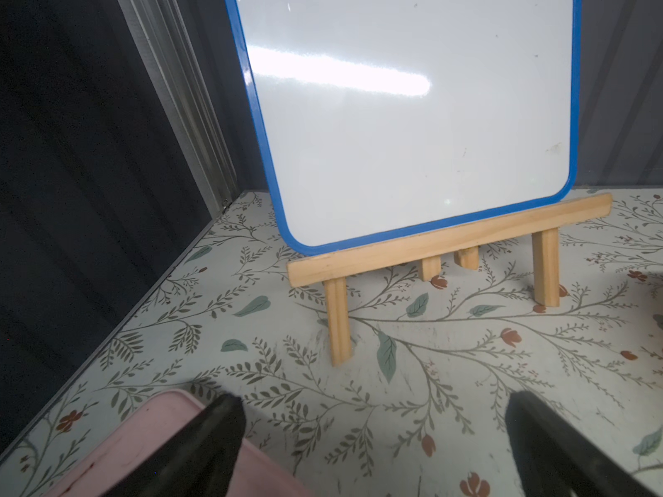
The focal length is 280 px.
gripper-frame vertical shift to the pink case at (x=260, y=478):
Down 6 cm
the pink case lateral side relative to the gripper:
Left
forward end effector travel left to the pink case:
1 cm
